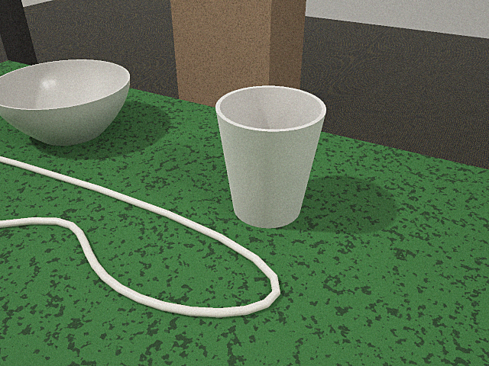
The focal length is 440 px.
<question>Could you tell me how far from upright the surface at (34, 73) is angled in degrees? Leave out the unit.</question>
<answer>15</answer>
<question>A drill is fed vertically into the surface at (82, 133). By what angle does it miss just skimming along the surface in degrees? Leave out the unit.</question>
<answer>38</answer>
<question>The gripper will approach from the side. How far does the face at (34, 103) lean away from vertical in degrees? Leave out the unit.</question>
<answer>37</answer>
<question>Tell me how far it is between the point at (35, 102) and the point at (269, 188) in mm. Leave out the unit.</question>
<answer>311</answer>
